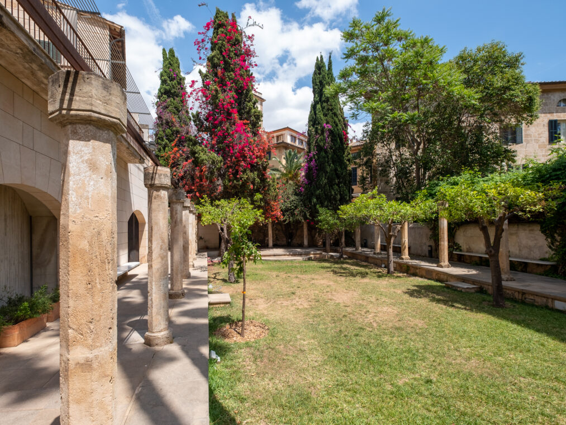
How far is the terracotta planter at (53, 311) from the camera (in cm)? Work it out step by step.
Edge pixels: (53, 303), (52, 321)
True size ≈ 32.9 cm
Size in the image = sqrt((53 - 52)^2 + (321 - 303)^2) = 18 px
Focal length ≈ 300 px
Distance from the camera = focal length * true size / size in the image = 300 * 32.9 / 18 = 548.3 cm
